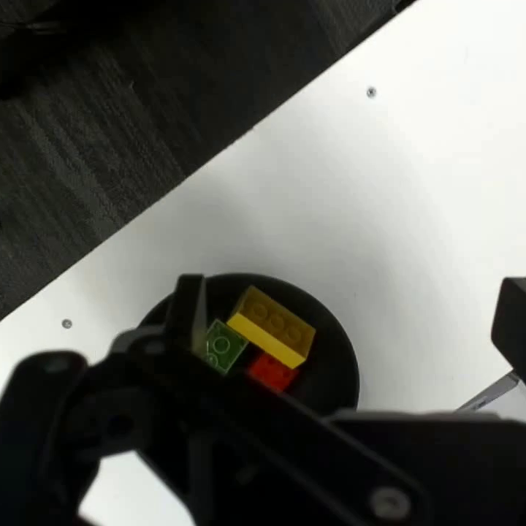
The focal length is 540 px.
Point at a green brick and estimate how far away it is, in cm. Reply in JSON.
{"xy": [226, 344], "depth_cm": 41.6}
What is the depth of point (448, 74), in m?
0.409
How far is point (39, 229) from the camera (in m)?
1.185
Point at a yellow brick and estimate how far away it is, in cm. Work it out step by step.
Position in the image: (272, 327)
Edge pixels: (238, 304), (308, 353)
Apparent size = sqrt((308 - 238)^2 + (353 - 304)^2) = 85 px
Real size: about 6.3 cm
Distance = focal length * real size / apparent size = 540 * 6.3 / 85 = 40.0 cm
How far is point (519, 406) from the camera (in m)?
0.944
